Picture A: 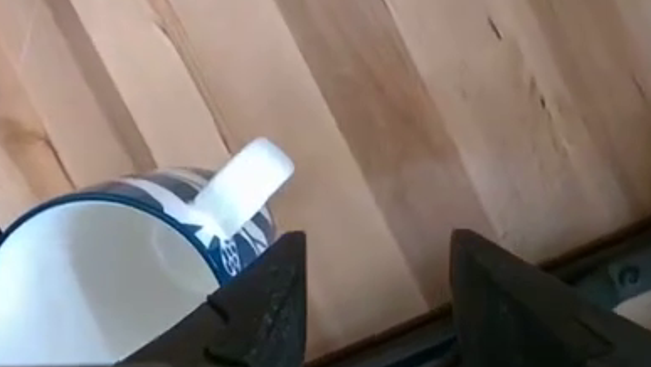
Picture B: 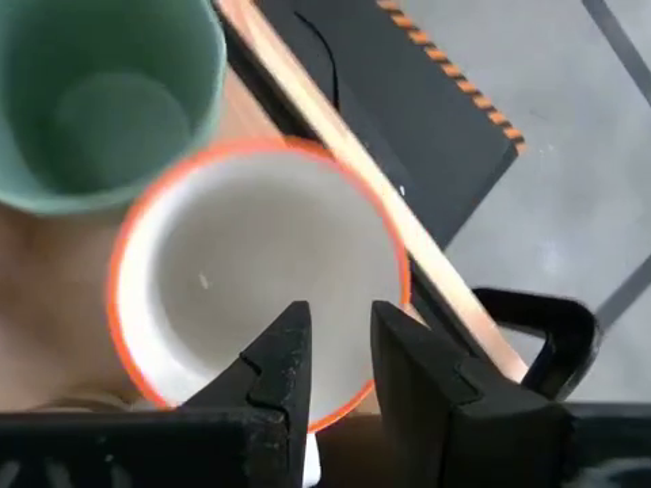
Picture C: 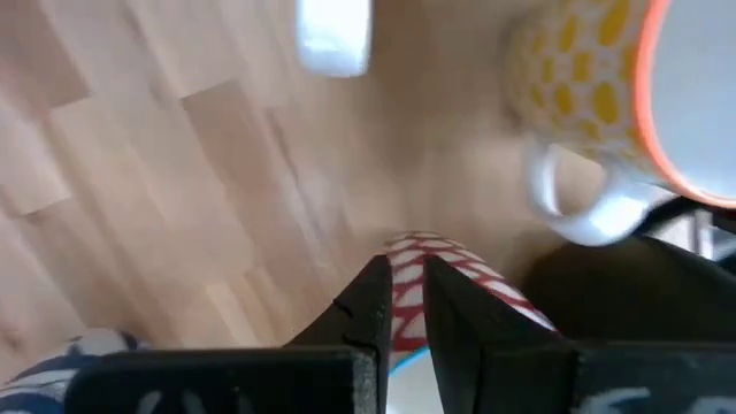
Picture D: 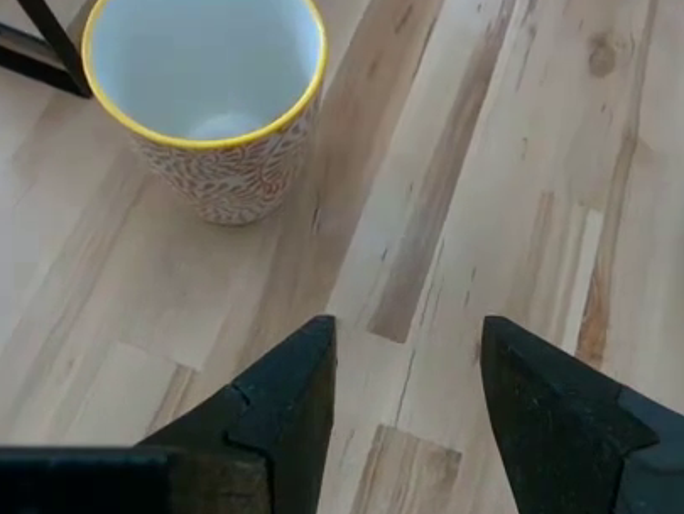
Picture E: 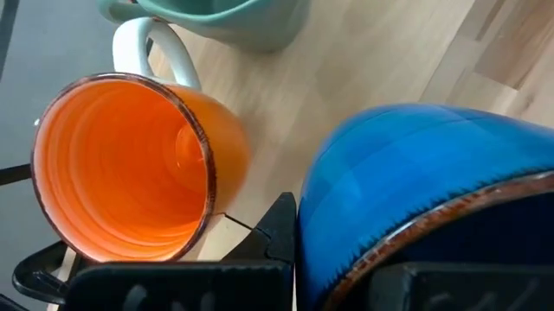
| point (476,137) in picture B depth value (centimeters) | 121.7 |
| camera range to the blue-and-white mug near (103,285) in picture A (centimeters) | 22.2 |
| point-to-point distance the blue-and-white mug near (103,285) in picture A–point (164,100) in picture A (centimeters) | 9.1 |
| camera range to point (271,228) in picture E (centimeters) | 7.5 |
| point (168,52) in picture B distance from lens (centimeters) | 17.3 |
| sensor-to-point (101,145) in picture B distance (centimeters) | 20.1 |
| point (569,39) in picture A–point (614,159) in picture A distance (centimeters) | 5.7 |
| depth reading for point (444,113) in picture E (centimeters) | 7.8 |
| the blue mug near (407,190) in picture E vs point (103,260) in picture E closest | blue mug near (407,190) in picture E |
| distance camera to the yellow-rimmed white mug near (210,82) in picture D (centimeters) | 27.4 |
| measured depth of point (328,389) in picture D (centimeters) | 9.4 |
